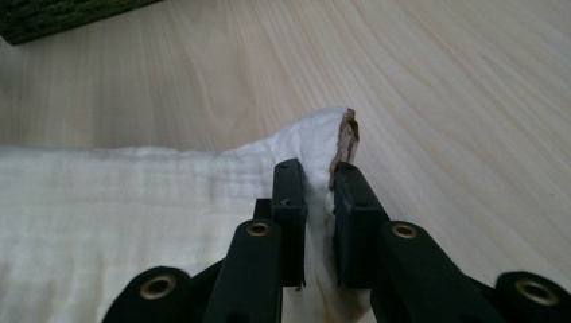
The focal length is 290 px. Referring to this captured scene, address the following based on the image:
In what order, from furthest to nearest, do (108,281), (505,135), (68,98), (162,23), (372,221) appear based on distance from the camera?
(162,23) > (68,98) > (505,135) > (108,281) > (372,221)

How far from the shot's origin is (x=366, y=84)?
0.205m

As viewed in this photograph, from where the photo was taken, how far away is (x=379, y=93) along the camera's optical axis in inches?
7.87

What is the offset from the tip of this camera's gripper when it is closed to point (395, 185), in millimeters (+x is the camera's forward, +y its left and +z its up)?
(56, -55, -5)

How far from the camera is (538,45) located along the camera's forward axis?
20.2cm

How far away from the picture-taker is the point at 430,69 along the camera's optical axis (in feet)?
0.669

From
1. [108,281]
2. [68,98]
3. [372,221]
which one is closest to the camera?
[372,221]

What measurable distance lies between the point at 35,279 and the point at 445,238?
0.673 ft

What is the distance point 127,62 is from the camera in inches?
9.78

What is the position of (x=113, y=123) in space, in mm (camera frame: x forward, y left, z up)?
(218, 128, 29)

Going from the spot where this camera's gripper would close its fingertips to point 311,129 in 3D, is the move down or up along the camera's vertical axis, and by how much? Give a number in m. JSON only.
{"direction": "up", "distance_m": 0.019}

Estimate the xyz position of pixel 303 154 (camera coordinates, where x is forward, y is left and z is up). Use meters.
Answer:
(0.098, -0.006, 0.003)

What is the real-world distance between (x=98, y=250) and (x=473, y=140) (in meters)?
0.218

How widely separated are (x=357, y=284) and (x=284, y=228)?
0.078 ft

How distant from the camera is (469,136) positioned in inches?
6.95

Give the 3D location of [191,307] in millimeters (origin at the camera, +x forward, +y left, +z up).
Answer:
(57, 18, -28)

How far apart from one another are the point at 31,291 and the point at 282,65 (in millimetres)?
199

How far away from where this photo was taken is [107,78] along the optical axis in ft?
0.796

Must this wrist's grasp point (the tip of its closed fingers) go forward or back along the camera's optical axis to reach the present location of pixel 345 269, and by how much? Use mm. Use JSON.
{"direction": "back", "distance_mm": 38}

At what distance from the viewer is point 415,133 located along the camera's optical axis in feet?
0.597

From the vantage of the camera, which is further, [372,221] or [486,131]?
[486,131]

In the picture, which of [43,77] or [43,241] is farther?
[43,77]

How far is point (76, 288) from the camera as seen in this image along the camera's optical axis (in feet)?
0.442

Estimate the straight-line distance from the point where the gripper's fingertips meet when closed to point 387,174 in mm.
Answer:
79

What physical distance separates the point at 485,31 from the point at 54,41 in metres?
0.375

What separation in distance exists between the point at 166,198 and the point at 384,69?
0.169m

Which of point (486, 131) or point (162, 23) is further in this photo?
point (162, 23)
